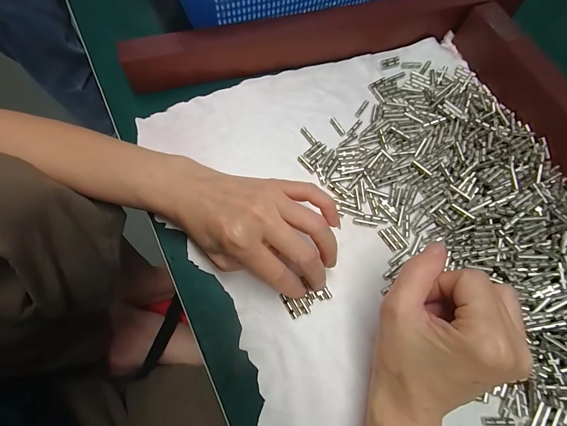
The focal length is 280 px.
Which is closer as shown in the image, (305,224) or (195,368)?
(305,224)

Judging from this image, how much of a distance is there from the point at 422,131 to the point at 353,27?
0.405 feet

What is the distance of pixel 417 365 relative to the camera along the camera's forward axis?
15.5 centimetres

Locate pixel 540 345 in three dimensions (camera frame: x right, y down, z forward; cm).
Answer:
(18.2, 9.4, 20.2)

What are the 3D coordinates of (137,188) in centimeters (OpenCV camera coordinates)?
(-10.6, -1.8, 20.6)

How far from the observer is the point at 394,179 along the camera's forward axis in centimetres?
25.3

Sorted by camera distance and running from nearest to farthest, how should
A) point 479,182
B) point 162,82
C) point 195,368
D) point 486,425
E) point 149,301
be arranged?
point 486,425 < point 479,182 < point 162,82 < point 195,368 < point 149,301

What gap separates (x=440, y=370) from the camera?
0.15 meters

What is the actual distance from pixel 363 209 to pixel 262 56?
181 mm

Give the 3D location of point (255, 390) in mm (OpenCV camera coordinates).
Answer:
(-20, 125, 200)

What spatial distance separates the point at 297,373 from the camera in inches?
8.01

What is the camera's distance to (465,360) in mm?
141

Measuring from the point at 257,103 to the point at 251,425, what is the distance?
26.7 cm

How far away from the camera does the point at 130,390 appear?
1.220 ft

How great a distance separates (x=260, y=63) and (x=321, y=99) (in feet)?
0.24

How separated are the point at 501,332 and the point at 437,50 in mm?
291

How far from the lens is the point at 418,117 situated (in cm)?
27.5

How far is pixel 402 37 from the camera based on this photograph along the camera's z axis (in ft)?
0.98

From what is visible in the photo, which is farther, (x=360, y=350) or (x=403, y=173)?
(x=403, y=173)

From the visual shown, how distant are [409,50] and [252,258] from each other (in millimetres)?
286

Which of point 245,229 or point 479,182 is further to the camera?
point 479,182

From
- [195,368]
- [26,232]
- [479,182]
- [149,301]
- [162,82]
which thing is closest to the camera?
[26,232]

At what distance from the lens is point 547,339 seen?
7.94 inches
